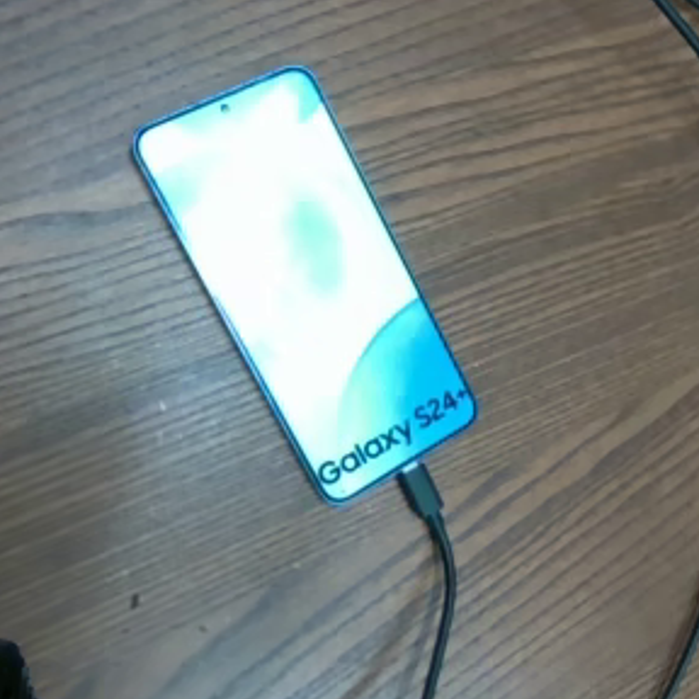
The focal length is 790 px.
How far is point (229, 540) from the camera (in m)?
0.300
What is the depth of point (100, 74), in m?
0.282
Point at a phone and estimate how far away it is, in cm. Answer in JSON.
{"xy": [246, 161], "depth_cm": 29.4}
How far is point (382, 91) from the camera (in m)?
0.321
